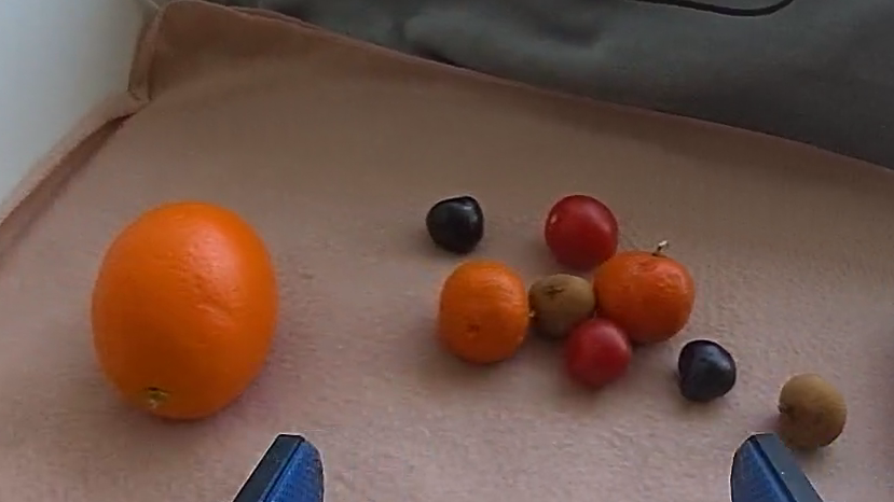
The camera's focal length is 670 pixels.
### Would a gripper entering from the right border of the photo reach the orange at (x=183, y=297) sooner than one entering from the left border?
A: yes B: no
B

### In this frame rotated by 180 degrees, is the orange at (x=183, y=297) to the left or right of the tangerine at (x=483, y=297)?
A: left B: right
B

